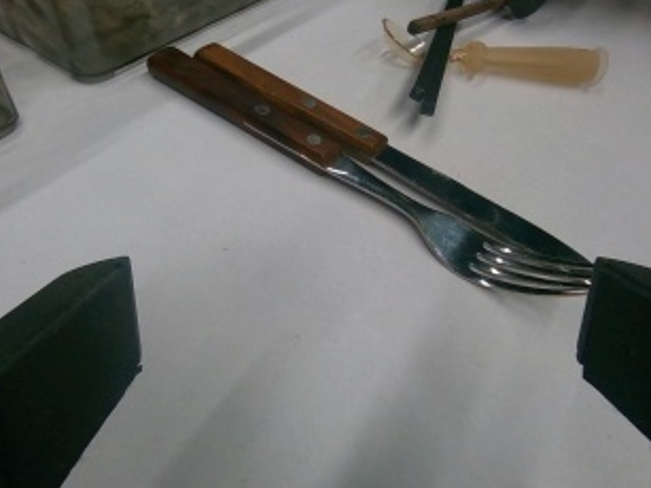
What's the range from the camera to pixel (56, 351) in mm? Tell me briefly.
The camera is 66 millimetres from pixel (56, 351).

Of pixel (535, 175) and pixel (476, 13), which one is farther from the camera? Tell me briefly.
It's pixel (476, 13).

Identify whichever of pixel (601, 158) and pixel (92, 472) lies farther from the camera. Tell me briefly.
The more distant is pixel (601, 158).

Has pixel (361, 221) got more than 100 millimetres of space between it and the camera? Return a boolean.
True

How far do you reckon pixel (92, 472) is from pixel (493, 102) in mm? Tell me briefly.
About 230 millimetres, straight-line.

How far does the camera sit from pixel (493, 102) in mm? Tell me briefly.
Close to 238 millimetres.

